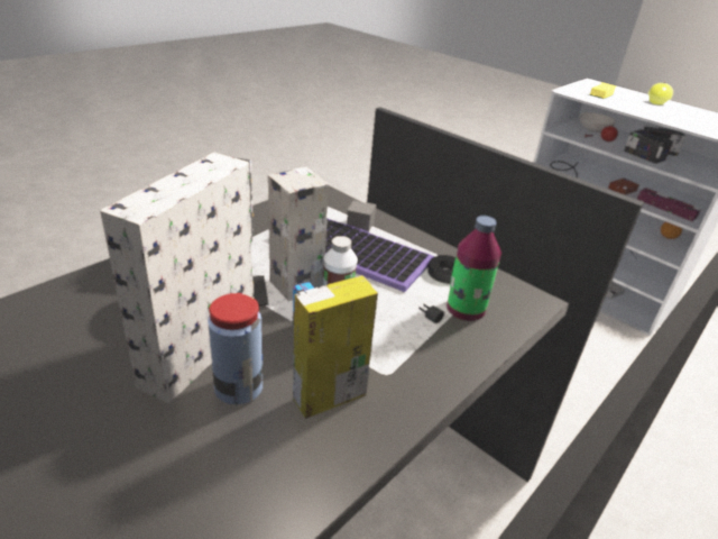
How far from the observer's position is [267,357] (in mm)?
828

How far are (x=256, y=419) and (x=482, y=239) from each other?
43.2cm

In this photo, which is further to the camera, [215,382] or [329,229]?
[329,229]

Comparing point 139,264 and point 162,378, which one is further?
point 162,378

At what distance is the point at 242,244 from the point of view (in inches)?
31.06

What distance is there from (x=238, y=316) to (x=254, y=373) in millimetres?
95

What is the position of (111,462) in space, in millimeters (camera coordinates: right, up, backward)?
(-294, -229, -661)

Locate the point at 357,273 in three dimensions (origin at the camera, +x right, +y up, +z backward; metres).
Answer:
(-0.003, -0.007, -1.024)

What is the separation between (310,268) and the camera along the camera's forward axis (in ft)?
3.062

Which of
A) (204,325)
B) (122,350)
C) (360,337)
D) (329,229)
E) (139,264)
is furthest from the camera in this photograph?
(329,229)

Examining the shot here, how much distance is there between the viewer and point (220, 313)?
0.676 m

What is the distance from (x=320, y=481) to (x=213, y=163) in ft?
1.384

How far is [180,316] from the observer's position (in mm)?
703

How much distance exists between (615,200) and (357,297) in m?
0.666

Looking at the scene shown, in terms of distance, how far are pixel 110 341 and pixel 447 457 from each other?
1.059 metres

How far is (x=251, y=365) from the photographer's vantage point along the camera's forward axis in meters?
0.715

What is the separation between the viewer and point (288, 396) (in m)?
0.768

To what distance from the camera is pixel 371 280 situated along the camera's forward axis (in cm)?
101.5

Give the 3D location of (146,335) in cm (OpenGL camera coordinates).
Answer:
(-26.2, -8.1, -68.4)

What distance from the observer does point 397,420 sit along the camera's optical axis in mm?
748

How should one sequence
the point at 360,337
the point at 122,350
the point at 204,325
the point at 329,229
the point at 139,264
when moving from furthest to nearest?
the point at 329,229 > the point at 122,350 > the point at 204,325 > the point at 360,337 > the point at 139,264

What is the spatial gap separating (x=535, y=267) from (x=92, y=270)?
0.911m
